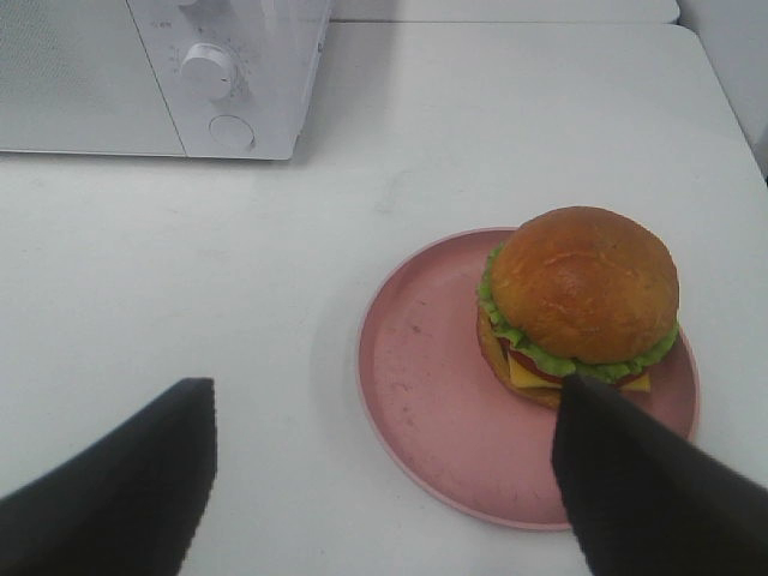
Looking at the gripper, is the pink plate at (421,385) off to its left or its right? Tell me briefly.
It's right for the pink plate at (421,385).
Is the burger at (582,306) found on the right side of the jaws from the camera's view? Answer yes or no.
yes
Suppose you drive the end effector forward by 0.5 m. Would you still come up short of the burger at (582,306)? Answer yes or no.
no
how far till the fingertips are even with the pink plate at (421,385)
Give it in meters. Tell me briefly.
0.242 m along the approach axis.
